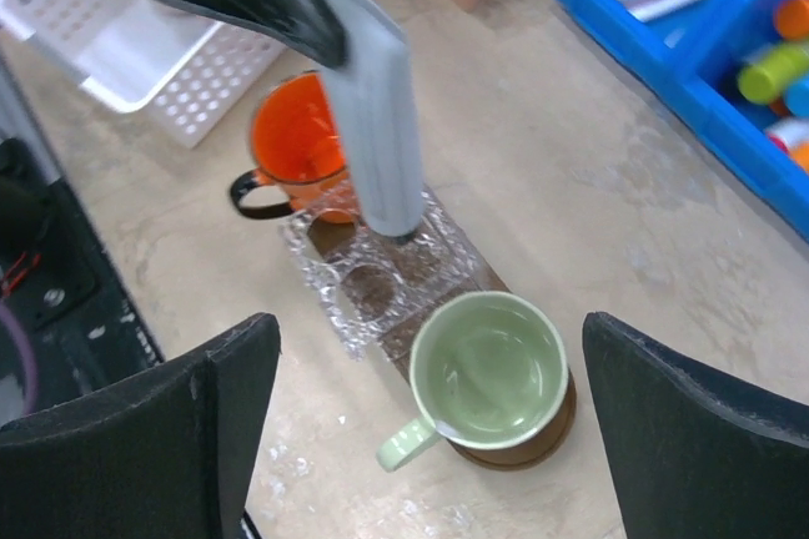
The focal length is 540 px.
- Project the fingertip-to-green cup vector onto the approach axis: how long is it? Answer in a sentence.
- Depth-wise, along the approach, the green cup lies in front of the fingers by 4.2 in.
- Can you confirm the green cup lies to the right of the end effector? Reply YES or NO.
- YES
